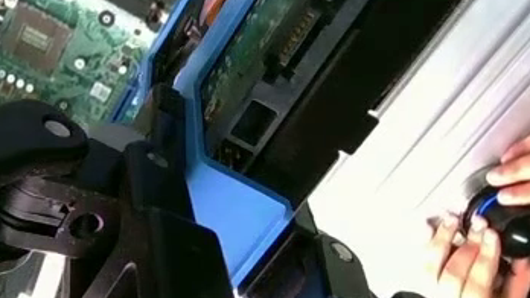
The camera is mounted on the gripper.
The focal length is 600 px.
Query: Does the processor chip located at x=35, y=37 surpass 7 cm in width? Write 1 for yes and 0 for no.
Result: 0
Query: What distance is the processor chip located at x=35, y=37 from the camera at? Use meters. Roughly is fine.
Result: approximately 0.42 m
